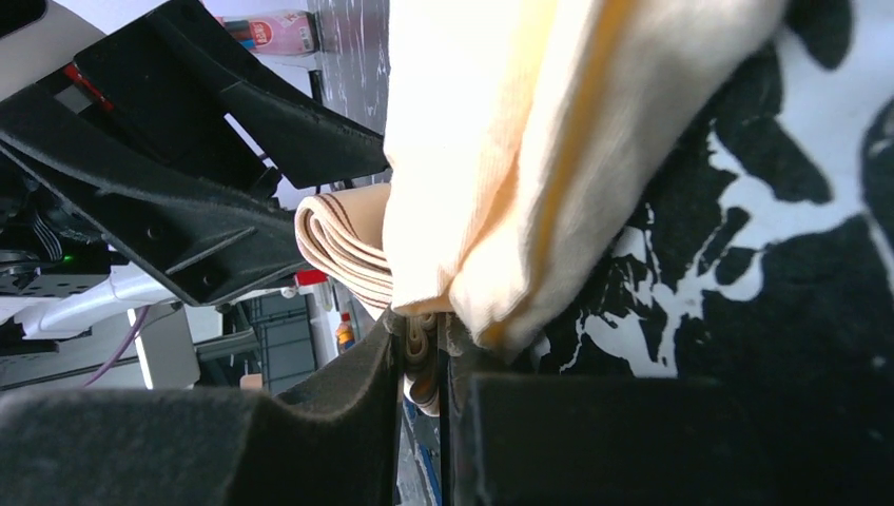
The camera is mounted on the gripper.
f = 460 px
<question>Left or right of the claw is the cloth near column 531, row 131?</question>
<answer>right</answer>
